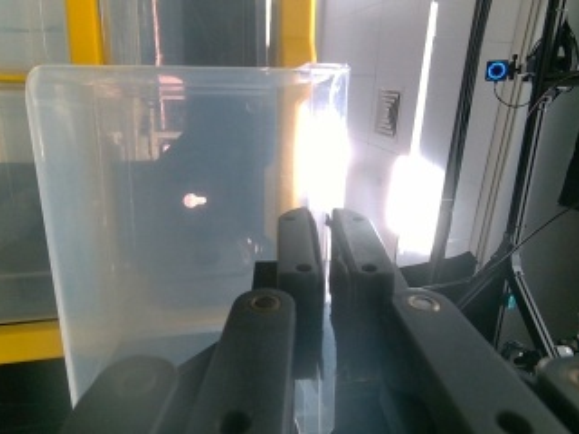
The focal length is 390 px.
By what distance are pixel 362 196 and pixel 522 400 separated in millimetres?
3093

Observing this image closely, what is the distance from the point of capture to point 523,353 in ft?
4.28

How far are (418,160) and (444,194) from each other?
3.025 ft

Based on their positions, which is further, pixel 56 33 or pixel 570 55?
pixel 570 55

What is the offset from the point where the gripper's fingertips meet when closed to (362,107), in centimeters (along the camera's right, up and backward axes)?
(57.5, 87.9, -302.2)

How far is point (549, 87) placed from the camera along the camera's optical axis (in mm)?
1218

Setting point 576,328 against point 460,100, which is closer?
point 460,100

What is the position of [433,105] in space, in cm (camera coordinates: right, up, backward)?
(92.3, 71.5, -252.4)

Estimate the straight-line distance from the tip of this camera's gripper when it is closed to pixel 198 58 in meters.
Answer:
0.12

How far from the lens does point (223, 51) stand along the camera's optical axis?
189 mm

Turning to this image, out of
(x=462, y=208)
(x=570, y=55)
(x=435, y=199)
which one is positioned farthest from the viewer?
(x=462, y=208)

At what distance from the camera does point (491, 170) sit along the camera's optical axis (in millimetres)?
2103

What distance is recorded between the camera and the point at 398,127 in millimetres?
2799

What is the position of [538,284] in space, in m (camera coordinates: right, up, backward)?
(1.440, -0.393, -2.272)

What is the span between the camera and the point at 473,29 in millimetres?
1503

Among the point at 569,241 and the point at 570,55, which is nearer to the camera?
the point at 570,55

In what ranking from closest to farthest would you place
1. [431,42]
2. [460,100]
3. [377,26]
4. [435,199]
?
[460,100] → [435,199] → [431,42] → [377,26]

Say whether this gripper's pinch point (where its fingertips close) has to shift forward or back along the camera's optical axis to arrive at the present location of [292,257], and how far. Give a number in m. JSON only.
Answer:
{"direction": "back", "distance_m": 0.028}

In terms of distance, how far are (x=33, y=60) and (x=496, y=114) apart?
89.29 inches

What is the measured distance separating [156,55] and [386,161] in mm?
2832

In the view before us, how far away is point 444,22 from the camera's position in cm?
241.6

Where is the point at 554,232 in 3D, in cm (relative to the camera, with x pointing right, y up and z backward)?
(150.3, -8.8, -222.6)

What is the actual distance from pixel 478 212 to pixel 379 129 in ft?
3.58

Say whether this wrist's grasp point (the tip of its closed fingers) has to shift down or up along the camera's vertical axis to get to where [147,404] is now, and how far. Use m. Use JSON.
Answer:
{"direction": "down", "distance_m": 0.018}

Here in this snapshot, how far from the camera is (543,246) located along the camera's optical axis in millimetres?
2236

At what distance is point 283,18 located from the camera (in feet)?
0.61

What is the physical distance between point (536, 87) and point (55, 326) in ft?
4.80
